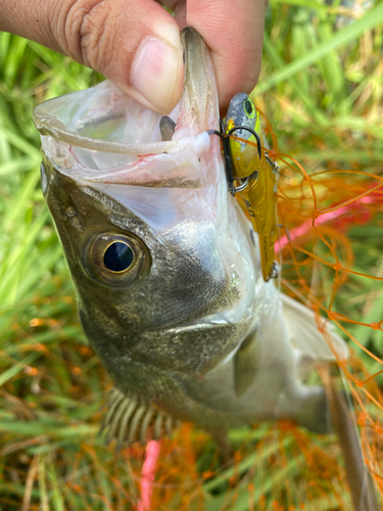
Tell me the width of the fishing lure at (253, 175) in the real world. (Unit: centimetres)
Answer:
That'd be about 1.1 cm.
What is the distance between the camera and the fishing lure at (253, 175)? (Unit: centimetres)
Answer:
14.0 cm from the camera.
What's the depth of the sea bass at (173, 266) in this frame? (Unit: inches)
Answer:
That's 5.7 in.
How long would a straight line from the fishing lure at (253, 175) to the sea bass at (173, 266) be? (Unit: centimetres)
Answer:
~3.2 cm
